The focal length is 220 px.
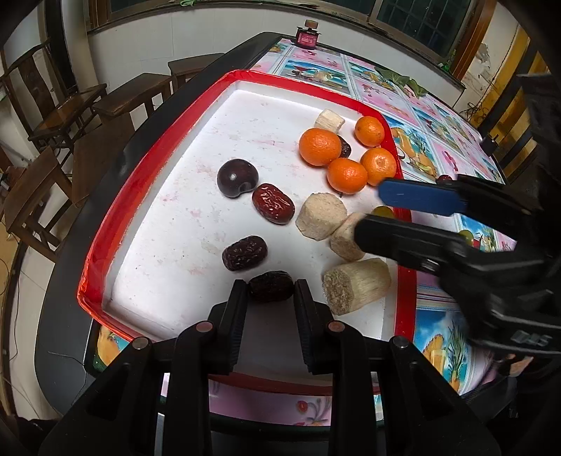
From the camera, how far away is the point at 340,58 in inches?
16.73

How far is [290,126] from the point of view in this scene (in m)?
0.212

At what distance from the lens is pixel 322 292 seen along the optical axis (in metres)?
0.135

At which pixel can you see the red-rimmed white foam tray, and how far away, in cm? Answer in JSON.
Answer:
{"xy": [193, 140], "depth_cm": 18.4}

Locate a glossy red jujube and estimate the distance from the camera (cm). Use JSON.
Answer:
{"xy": [274, 203], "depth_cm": 14.1}

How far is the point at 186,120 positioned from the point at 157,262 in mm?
126

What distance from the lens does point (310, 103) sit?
0.784 feet

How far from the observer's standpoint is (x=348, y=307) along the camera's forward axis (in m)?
0.115

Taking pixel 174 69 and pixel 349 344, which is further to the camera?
pixel 174 69

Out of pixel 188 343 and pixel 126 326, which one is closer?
pixel 188 343

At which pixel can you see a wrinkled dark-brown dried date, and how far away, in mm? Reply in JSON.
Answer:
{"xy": [270, 286], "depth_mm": 117}

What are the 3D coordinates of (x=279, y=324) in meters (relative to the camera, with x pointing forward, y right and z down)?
(0.123, 0.006, 0.057)

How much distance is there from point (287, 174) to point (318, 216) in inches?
2.33

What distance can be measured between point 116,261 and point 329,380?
160 millimetres

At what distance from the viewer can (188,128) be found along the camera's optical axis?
0.566 feet

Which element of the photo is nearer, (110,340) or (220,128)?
(110,340)

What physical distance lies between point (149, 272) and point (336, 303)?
0.401 ft

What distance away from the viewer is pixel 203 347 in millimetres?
67

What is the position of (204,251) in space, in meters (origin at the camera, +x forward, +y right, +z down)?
(0.138, -0.043, 0.014)

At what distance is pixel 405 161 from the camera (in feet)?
0.758

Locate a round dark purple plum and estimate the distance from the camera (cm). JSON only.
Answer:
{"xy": [237, 178], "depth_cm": 14.4}
